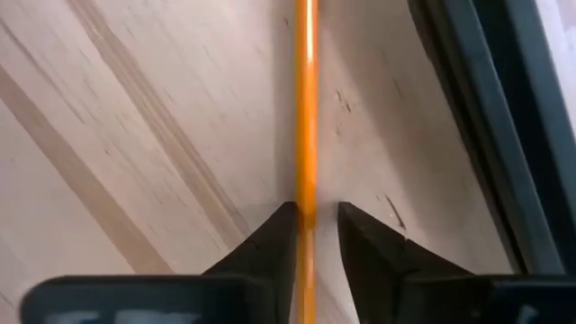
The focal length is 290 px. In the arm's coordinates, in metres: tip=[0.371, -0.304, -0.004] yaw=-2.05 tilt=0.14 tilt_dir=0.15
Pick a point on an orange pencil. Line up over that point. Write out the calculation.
Orange pencil: at (307, 144)
Spot straight below the gripper: (322, 212)
Offset right in the picture ≈ -0.006 m
Offset up in the picture ≈ 0.026 m
Picture right, in the arm's axes = (cos(yaw), sin(yaw)) = (cos(-2.05), sin(-2.05)) = (-0.461, -0.887)
Picture up, in the arm's axes = (-sin(yaw), cos(yaw)) = (0.887, -0.461)
Move = offset right × picture right + offset up × picture up = -0.006 × (-0.461, -0.887) + 0.026 × (0.887, -0.461) = (0.026, -0.007) m
Goal = tip + move = (0.371, -0.304) + (0.026, -0.007) = (0.397, -0.311) m
Length of the move = √(0.026² + (-0.007)²) = 0.027 m
Lined up to begin with (within 0.02 m)? 0.027 ≥ 0.02, so no
